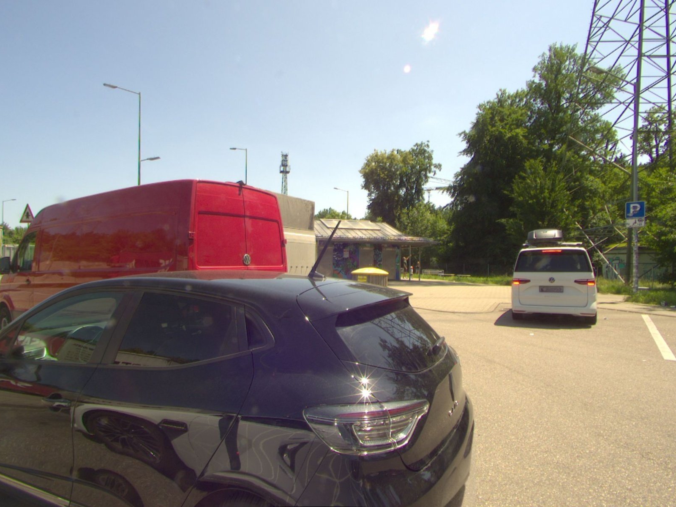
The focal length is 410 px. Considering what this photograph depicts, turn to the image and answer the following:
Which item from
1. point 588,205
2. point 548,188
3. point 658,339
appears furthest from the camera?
point 588,205

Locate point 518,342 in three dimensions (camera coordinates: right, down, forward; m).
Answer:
(3.38, 1.62, 7.99)

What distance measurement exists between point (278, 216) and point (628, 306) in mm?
14318

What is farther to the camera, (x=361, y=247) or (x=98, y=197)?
(x=361, y=247)

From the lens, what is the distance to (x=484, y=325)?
1021 centimetres

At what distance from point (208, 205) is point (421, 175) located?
6215 cm

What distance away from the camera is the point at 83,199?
6.35m

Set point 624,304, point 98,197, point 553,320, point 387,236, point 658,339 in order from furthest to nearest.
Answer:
point 387,236, point 624,304, point 553,320, point 658,339, point 98,197

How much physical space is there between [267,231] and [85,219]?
114 inches

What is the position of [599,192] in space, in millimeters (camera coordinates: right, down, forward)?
(30103, -6804, 49767)

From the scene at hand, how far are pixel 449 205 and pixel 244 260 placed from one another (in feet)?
177

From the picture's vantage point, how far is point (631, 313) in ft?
42.8

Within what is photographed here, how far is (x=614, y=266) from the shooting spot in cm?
3882

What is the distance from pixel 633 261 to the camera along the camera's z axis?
1437 inches

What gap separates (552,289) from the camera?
33.7 feet

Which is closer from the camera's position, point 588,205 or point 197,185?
point 197,185

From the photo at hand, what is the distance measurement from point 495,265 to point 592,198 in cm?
1367

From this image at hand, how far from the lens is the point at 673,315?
12199 millimetres

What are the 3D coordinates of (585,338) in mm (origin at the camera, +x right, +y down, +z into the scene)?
(4944, 1640, 8579)

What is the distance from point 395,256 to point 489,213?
23640 mm

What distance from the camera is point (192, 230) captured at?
15.9 ft

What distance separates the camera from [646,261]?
36.5 meters

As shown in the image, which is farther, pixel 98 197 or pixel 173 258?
pixel 98 197
